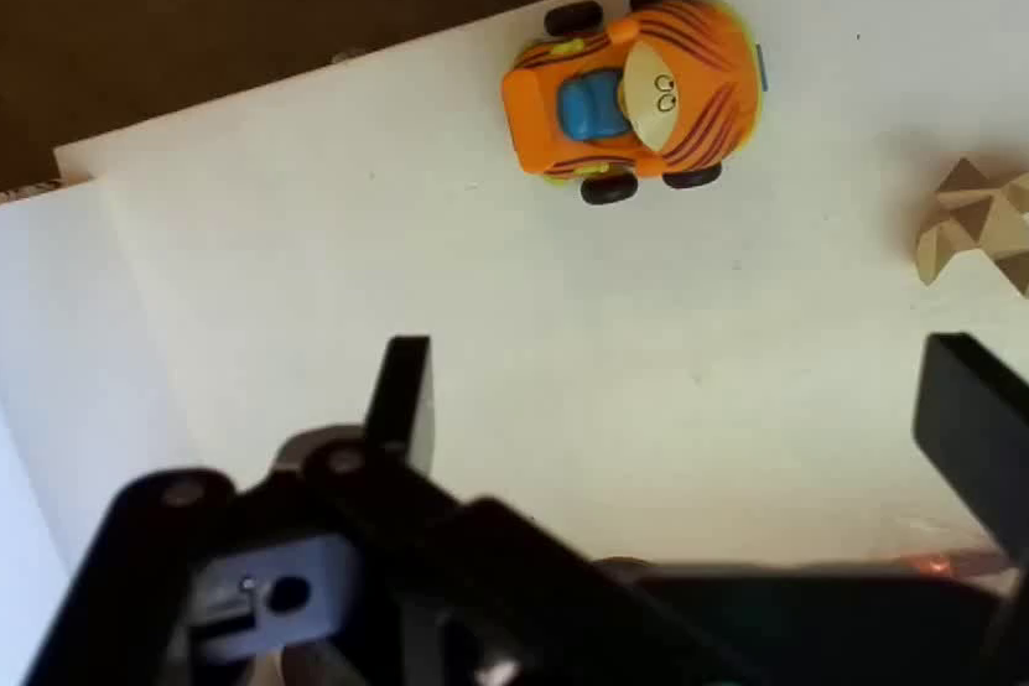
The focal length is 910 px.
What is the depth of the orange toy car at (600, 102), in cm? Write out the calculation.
Actual size ≈ 11.8 cm
Edge pixels: (510, 124), (760, 64)
Apparent size = √((760 − 510)² + (124 − 64)²) = 257 px
Depth = focal length × actual size / apparent size = 910 × 11.8 / 257 = 41.8 cm
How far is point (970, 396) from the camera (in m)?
0.143
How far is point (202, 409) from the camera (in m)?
0.567
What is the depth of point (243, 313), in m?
0.542
